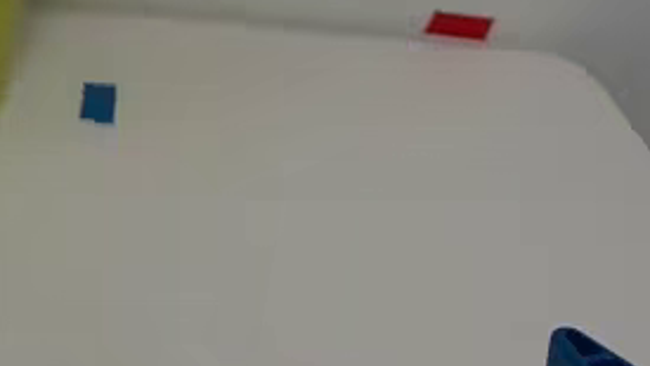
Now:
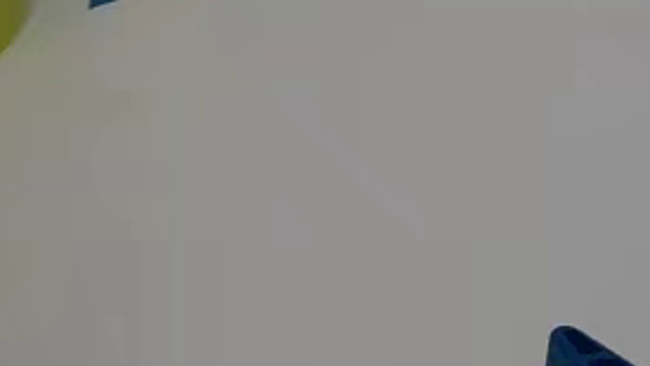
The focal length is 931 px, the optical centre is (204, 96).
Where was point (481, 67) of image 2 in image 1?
out of view
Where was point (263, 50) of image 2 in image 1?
[269, 292]
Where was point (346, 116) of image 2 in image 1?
out of view
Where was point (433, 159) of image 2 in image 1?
out of view
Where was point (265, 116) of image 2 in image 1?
out of view
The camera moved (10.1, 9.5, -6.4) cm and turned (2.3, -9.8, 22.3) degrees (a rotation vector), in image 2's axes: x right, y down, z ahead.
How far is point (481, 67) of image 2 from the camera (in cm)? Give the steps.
Match in image 1: out of view, so can't triangulate
Depth ≈ 39.4 cm
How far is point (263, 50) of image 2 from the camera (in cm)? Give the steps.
Match in image 1: (269, 292)
Lens distortion: small
Corrected for the turn = (269, 292) rotated by (-2.3, 9.8, -22.3) degrees = (511, 265)
Disparity in x = 511 - 263 = 248 px
Pixels from centre = 511 - 204 = 307 px
Depth = (focal length * move right - pixels from centre * move ahead) / disparity = (931 * 10.1 - 307 * (-6.4)) / 248 = (9403.1 - (-1964.8)) / 248 = 11367.9 / 248 = 45.8 cm
